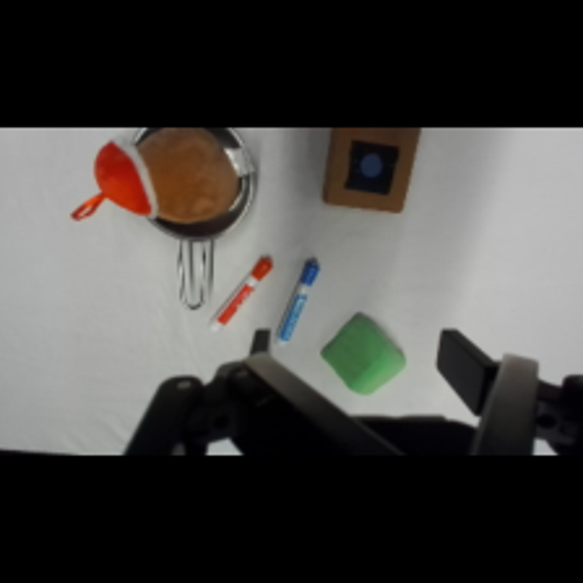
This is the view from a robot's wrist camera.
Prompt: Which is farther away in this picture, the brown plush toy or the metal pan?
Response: The metal pan

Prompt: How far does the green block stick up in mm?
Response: Around 54 millimetres

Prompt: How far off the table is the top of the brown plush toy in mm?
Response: Around 93 millimetres

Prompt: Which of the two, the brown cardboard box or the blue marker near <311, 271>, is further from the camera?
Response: The blue marker

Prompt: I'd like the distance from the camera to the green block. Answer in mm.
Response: Around 407 millimetres

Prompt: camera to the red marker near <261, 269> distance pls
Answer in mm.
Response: Around 401 millimetres

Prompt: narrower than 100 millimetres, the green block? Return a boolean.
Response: True

